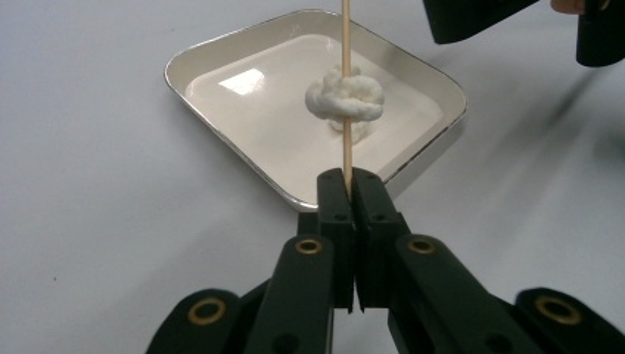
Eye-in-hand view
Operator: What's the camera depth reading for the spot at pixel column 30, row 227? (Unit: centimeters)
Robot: 13.8 centimetres
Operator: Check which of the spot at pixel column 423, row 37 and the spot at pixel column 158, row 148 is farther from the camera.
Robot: the spot at pixel column 423, row 37
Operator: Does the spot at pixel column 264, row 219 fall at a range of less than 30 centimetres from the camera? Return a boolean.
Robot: true
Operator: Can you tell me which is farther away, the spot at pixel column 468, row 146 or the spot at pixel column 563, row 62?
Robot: the spot at pixel column 563, row 62
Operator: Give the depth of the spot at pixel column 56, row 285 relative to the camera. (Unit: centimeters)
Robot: 12.5 centimetres
